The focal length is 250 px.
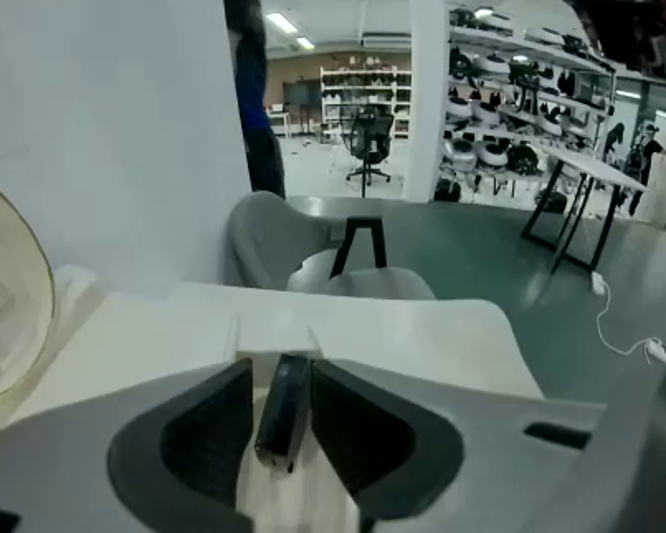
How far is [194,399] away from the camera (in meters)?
0.07

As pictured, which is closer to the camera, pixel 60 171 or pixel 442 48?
pixel 60 171

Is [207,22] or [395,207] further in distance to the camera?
[395,207]

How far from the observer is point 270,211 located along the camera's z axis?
1.871 feet

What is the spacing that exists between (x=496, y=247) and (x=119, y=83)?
2.29 m

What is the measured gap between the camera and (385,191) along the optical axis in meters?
3.25

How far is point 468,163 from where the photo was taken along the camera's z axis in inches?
83.76

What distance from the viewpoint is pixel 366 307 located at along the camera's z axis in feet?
1.00

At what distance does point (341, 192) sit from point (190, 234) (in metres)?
2.99

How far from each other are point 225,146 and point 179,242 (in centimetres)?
23.7

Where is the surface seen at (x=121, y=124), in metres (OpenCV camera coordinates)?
(-0.222, -0.152, 0.180)

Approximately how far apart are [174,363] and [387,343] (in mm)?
202

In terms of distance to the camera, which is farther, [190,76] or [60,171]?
[190,76]

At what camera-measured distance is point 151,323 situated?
0.545ft

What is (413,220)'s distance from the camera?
84.35 inches

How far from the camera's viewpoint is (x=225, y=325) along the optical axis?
179mm

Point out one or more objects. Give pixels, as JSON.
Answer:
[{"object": "slim dark makeup stick", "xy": [283, 414]}, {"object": "person", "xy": [252, 72]}]

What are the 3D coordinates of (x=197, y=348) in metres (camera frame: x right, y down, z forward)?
(-0.095, 0.062, 0.160)
